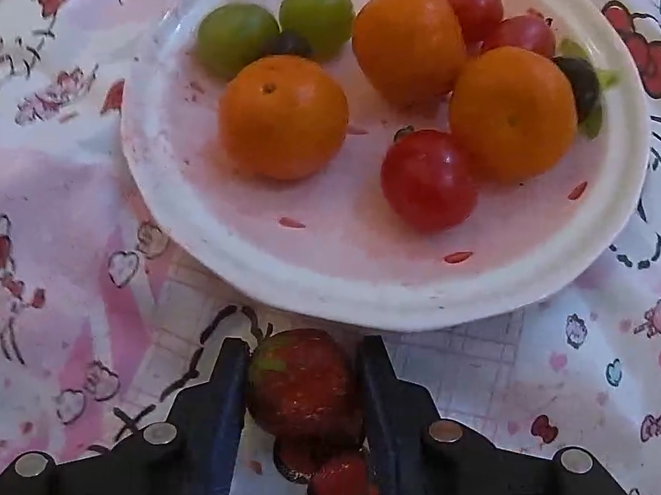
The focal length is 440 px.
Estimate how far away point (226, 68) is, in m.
0.163
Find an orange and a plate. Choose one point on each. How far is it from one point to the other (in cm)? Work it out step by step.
Orange: pixel (283, 113), depth ≈ 13.0 cm
Plate: pixel (318, 245), depth ≈ 13.9 cm
Offset across the image ≈ 4.2 cm
Depth offset = 13.9 - 13.0 = 0.9 cm
Straight-line distance = √(offset across the image² + depth offset²) = √(4.2² + 0.9²) = 4.3 cm
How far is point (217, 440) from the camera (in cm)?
8.0
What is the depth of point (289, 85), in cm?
13.1
